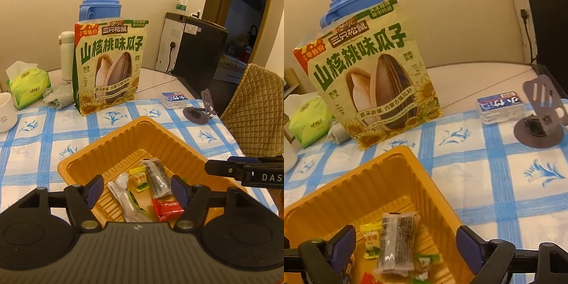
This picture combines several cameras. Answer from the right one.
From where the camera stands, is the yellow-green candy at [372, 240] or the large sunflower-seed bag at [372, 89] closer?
yellow-green candy

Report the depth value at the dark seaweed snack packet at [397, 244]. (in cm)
26.4

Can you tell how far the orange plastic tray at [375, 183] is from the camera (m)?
0.329

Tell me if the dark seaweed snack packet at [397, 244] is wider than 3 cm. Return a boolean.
True

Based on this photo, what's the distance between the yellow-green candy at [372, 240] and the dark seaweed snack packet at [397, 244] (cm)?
4.0

